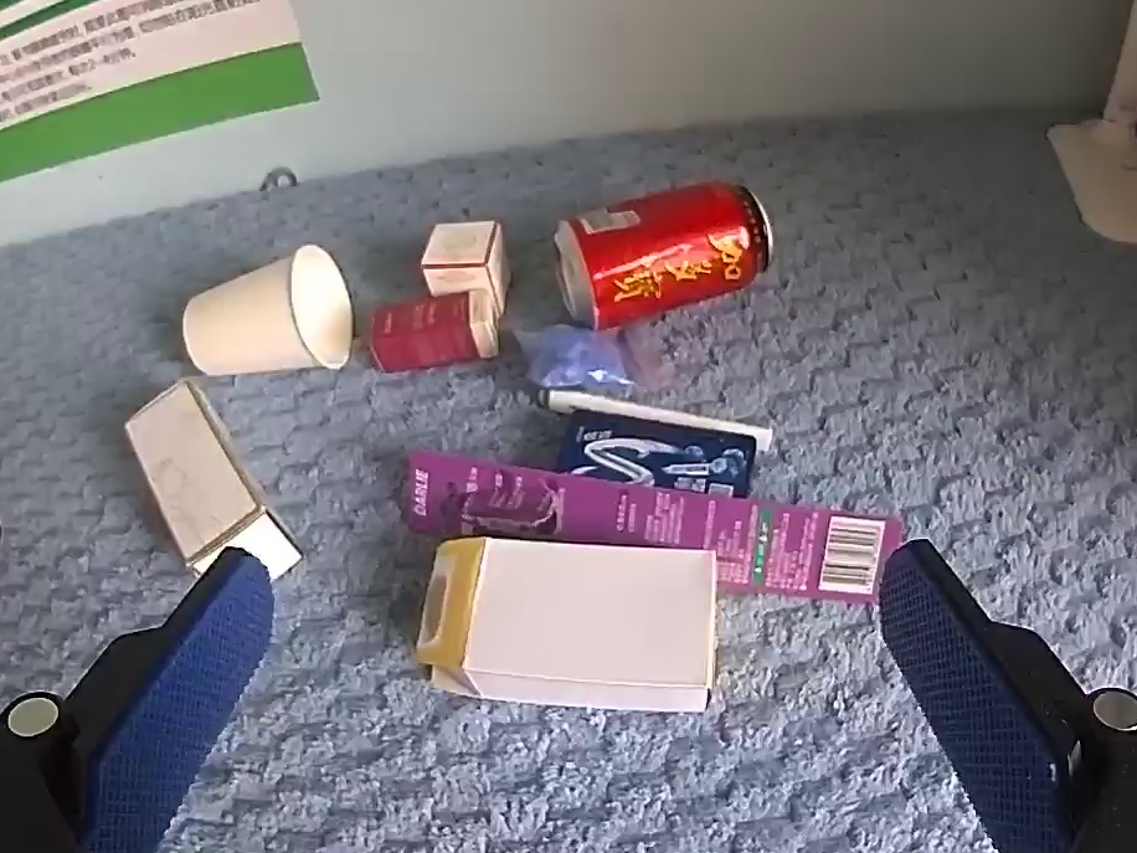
If you stood behind the camera looking the way it points, which hand would be on the side of the purple toothpaste box near (767, 546): left or right? Right
Plotting raw top-origin pixel (x, y) centers on a standard y-up chart, which point sits nearer the chart's bottom, the dark blue packet near (602, 446) or the paper cup? The paper cup
To keep a tool well away from the paper cup, on which side of the dark blue packet near (602, 446) should it wait, left or right in the image? Right
Which direction, right or left, would the paper cup need to go to end up on the other side of the dark blue packet near (602, 446) as seen by the camera? Right
